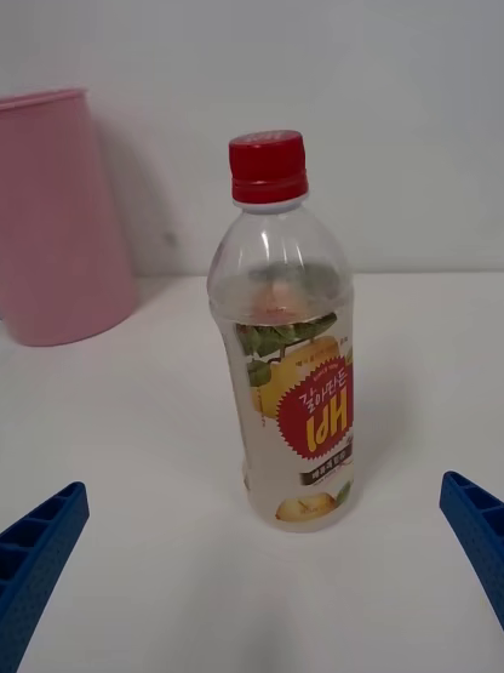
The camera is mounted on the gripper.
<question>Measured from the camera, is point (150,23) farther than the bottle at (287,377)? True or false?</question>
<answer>true</answer>
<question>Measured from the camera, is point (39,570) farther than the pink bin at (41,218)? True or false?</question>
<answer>false</answer>
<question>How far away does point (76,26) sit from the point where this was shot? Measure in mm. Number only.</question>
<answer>486</answer>
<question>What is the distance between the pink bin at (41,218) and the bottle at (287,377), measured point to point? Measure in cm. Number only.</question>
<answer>32.8</answer>
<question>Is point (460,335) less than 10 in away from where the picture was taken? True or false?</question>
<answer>false</answer>
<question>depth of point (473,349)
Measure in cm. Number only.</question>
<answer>39.8</answer>
